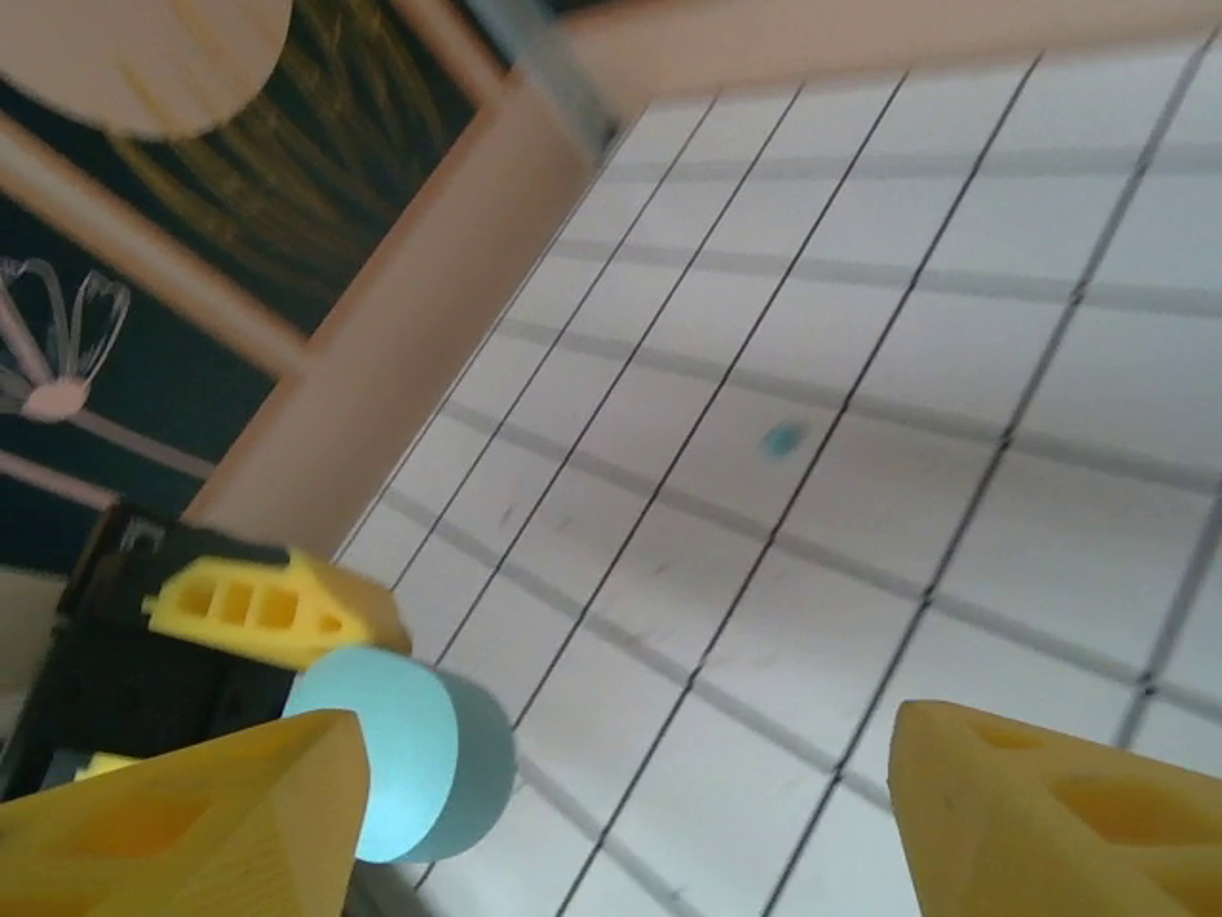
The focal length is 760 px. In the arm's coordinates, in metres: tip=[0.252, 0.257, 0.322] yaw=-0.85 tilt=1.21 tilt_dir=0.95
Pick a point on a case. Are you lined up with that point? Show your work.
Case: pixel (394, 755)
Spot straight below the gripper: below the image
Offset right in the image: about -0.071 m
Offset up in the image: about 0.019 m
Image right, in the arm's axes = (cos(yaw), sin(yaw)) = (cos(-0.85), sin(-0.85)) = (0.660, -0.751)
Image up, in the arm's axes = (-sin(yaw), cos(yaw)) = (0.751, 0.660)
Move = offset right * image right + offset up * image up = -0.071 * (0.660, -0.751) + 0.019 * (0.751, 0.660) = (-0.033, 0.066) m
New position = tip + move = (0.252, 0.257) + (-0.033, 0.066) = (0.219, 0.323) m
Length of the move = sqrt((-0.033)^2 + 0.066^2) = 0.074 m
Lined up (within 0.02 m)? 0.074 >= 0.02, so no
